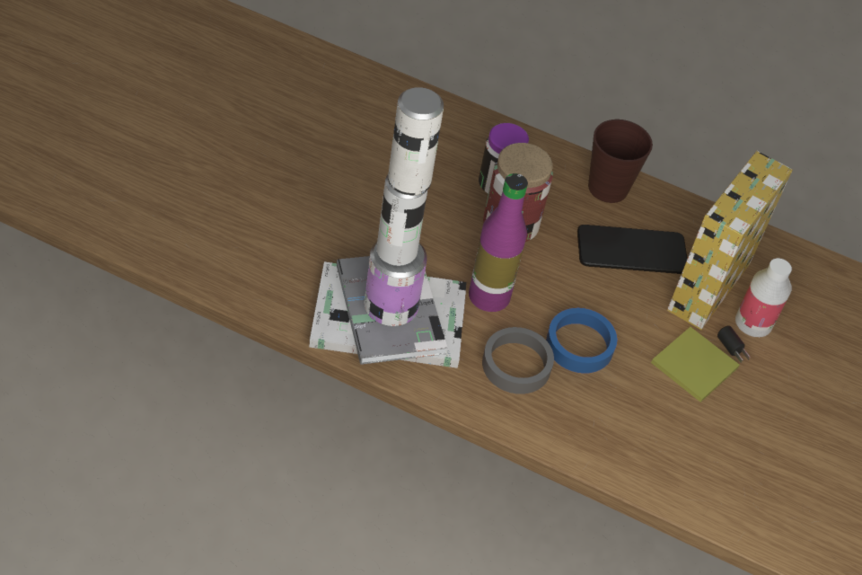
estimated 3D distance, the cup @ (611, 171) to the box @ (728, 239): 0.3 m
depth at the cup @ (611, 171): 2.0 m
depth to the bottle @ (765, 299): 1.9 m
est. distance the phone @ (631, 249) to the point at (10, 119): 0.9 m
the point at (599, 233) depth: 2.0 m
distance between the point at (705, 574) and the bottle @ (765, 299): 0.8 m
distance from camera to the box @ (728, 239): 1.8 m
